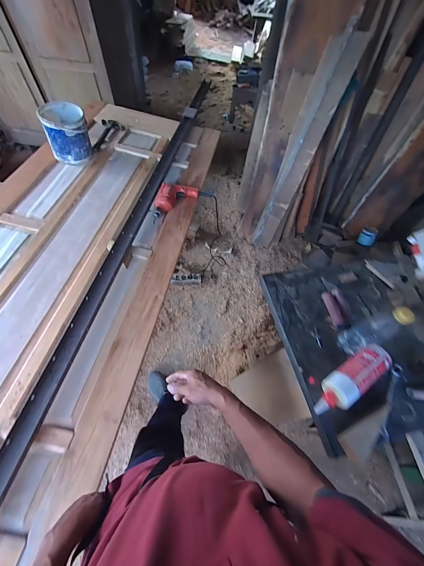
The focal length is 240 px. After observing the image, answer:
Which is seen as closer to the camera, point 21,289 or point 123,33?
point 21,289

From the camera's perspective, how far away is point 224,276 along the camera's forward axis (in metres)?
1.78

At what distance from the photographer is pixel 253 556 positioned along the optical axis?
20.7 cm

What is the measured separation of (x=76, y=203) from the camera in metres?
1.05

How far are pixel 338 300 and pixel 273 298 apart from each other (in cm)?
19.0

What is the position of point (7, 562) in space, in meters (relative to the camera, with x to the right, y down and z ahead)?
(-0.436, 0.596, 0.517)

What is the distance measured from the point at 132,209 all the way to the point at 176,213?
0.633 ft

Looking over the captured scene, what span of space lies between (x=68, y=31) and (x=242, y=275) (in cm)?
177.6

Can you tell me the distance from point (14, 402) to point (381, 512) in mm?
1668

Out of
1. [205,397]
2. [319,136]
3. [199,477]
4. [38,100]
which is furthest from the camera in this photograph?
[38,100]

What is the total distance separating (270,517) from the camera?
0.869 ft

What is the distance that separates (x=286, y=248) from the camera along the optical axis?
195.0 cm

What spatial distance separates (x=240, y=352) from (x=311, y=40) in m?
1.77

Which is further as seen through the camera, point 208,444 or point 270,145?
point 270,145

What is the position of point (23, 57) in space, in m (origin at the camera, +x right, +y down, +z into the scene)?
(-1.185, -1.414, 1.521)

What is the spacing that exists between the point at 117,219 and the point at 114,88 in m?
1.27

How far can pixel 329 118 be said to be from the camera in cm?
144.8

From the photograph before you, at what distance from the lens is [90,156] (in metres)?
1.20

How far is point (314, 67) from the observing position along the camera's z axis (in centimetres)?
136.0

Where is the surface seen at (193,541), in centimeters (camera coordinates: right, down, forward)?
(-1.8, 25.8, 24.1)

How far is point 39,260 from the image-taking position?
88.0cm

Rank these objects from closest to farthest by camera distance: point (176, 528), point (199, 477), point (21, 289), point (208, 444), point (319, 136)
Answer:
point (176, 528)
point (199, 477)
point (21, 289)
point (208, 444)
point (319, 136)

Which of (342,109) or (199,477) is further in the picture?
(342,109)
